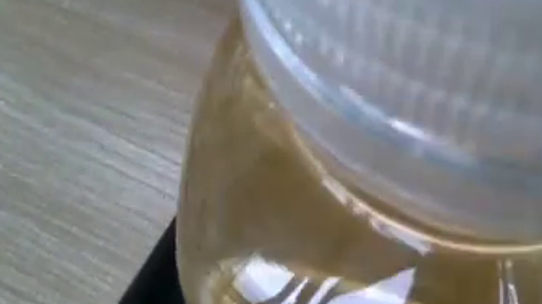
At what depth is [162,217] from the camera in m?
0.20

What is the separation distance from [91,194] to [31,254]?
1.17 inches

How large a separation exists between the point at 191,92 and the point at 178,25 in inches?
1.46

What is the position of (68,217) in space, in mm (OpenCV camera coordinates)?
(-75, 25, 210)

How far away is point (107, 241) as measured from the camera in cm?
20.3

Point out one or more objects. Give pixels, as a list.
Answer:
- bottle [458,212]

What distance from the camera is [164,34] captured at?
0.798ft

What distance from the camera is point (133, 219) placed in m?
0.21

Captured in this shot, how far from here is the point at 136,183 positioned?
0.696ft

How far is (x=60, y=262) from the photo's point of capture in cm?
20.3

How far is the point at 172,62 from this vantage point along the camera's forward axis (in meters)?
0.23

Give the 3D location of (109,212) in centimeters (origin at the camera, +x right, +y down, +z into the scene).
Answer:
(-6.0, 2.3, 20.9)

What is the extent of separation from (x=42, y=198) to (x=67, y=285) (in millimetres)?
38

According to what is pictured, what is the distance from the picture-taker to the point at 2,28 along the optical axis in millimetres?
259

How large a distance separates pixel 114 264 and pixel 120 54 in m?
0.09
